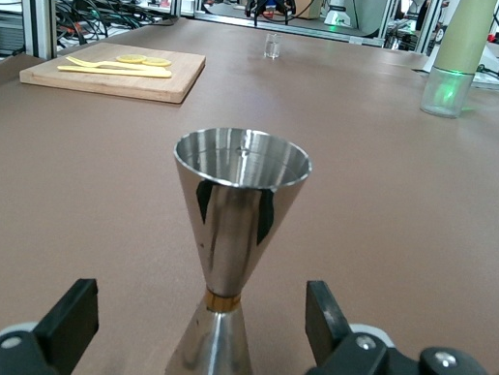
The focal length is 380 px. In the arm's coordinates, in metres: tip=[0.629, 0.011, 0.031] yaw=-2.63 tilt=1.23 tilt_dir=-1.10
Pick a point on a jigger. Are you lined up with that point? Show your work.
Jigger: pixel (239, 230)
Where the gripper would land, going straight down: (203, 288)
Offset right in the image ≈ 0.009 m
Offset up in the image ≈ -0.025 m (measured parallel to the ground, though from here the point appears above the landing spot)
Image right, in the arm's axes = (cos(yaw), sin(yaw)) = (cos(-2.63), sin(-2.63)) = (-0.872, -0.490)
Image up, in the arm's axes = (-sin(yaw), cos(yaw)) = (0.490, -0.872)
Move = offset right × image right + offset up × image up = 0.009 × (-0.872, -0.490) + (-0.025) × (0.490, -0.872) = (-0.020, 0.017) m
New position = tip + move = (0.629, 0.011) + (-0.020, 0.017) = (0.609, 0.028) m
Length of the move = √((-0.020)² + 0.017²) = 0.026 m
Lined up (within 0.02 m)? 0.026 ≥ 0.02, so no
